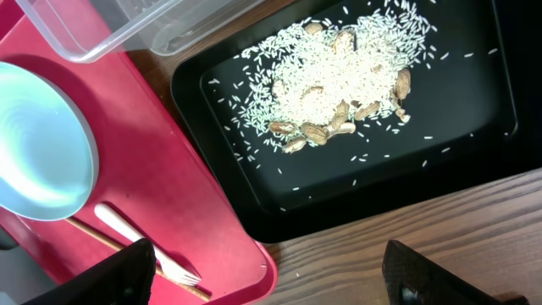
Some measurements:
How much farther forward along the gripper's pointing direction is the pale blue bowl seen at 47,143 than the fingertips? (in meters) 0.214 m
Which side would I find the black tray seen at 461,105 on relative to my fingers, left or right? Right
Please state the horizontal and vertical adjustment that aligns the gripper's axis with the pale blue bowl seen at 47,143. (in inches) Left 10.0 in; down 2.0 in
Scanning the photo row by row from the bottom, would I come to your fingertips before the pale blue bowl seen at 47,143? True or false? True
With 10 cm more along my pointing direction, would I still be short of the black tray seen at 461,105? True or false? True
